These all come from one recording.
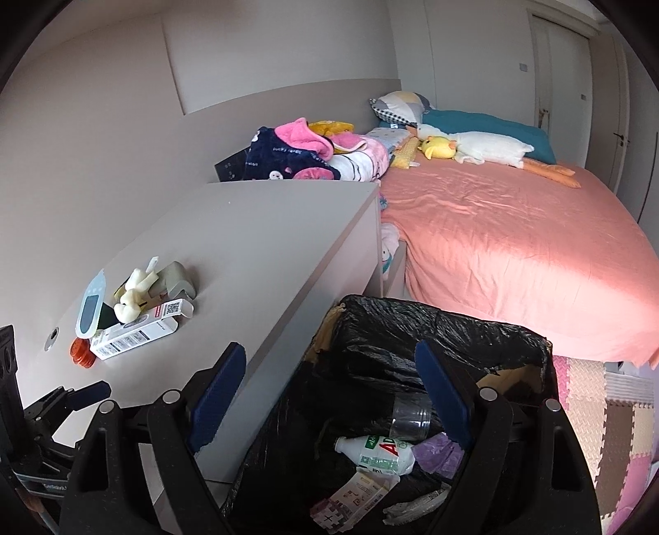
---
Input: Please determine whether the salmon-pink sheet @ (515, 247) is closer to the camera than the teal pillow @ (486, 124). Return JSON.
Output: {"estimate": true}
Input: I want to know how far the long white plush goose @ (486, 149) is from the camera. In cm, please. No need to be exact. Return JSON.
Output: {"estimate_cm": 112}
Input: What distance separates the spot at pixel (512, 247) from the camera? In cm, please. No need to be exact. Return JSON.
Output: {"estimate_cm": 66}
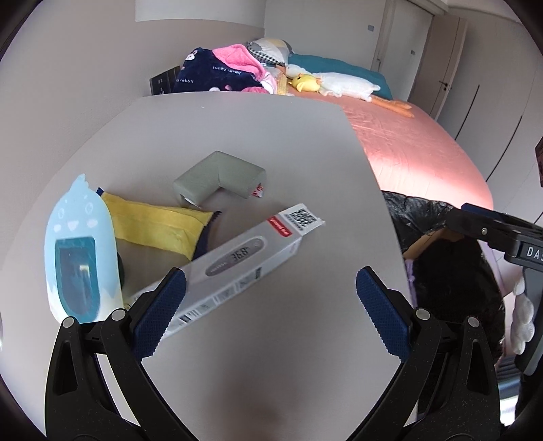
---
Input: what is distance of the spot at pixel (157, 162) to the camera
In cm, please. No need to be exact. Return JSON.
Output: {"estimate_cm": 22}
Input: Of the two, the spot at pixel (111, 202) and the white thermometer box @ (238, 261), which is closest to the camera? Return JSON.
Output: {"estimate": "white thermometer box @ (238, 261)"}
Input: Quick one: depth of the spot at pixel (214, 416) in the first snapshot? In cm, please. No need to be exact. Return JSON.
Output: {"estimate_cm": 7}
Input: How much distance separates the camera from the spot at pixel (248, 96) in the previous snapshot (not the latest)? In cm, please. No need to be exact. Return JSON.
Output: {"estimate_cm": 64}
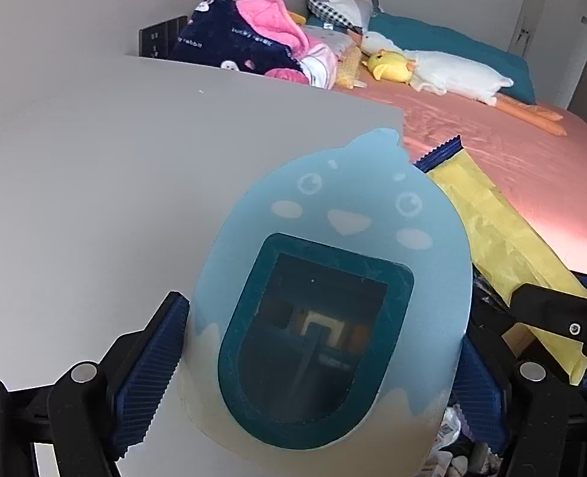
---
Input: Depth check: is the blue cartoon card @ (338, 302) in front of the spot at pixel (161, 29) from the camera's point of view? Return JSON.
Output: {"estimate": true}
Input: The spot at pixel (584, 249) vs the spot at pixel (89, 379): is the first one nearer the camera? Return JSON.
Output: {"estimate": false}
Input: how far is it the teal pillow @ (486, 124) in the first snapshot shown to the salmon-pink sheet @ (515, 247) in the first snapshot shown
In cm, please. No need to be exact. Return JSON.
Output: {"estimate_cm": 121}
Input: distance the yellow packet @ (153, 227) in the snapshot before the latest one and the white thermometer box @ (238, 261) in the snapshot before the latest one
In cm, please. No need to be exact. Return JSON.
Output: {"estimate_cm": 8}
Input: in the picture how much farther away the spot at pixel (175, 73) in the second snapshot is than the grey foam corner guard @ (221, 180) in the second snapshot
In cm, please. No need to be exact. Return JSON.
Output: {"estimate_cm": 32}
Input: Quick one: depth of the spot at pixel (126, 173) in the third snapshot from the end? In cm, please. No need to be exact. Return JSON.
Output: {"estimate_cm": 40}
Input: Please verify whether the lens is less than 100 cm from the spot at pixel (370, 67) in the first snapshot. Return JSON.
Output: {"estimate": false}
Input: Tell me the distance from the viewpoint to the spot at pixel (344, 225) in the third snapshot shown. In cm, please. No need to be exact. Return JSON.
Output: {"estimate_cm": 10}
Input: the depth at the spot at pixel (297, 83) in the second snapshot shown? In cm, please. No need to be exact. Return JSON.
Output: {"estimate_cm": 126}
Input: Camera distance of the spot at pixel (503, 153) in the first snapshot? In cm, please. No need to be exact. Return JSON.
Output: {"estimate_cm": 108}
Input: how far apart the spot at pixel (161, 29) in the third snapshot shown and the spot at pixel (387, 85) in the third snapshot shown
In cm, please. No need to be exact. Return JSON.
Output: {"estimate_cm": 107}
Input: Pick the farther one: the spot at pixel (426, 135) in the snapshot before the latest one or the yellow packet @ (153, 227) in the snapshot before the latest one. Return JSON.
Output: {"estimate": "spot at pixel (426, 135) in the snapshot before the latest one"}
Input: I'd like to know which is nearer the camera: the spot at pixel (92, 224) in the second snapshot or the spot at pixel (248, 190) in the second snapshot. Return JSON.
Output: {"estimate": "spot at pixel (92, 224) in the second snapshot"}
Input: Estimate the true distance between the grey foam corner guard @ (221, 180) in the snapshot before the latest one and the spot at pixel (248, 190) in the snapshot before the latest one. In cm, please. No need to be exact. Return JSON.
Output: {"estimate_cm": 3}
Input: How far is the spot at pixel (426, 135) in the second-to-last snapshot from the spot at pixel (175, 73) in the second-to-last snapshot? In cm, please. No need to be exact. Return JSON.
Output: {"estimate_cm": 153}
